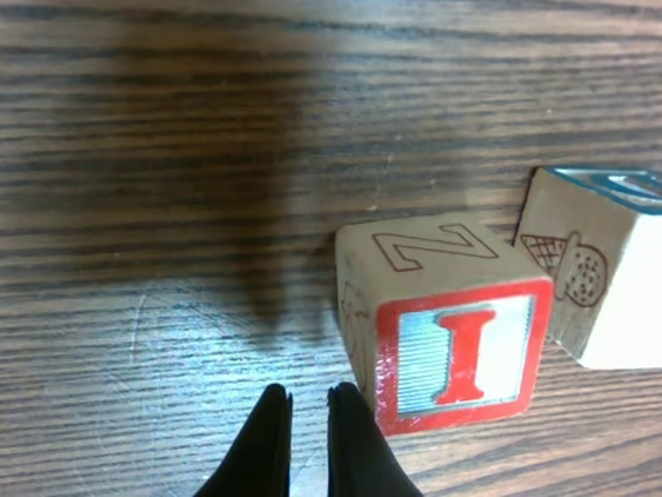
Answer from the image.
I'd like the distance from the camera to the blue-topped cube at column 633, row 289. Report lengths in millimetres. 77 mm.
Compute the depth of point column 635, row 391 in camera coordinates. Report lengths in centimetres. 13.6 cm.
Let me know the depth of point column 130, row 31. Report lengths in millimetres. 73 mm.
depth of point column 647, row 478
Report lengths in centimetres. 15.6 cm.
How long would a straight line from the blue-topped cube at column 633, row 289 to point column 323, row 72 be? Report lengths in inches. 2.6 in.
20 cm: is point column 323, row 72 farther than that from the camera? No.
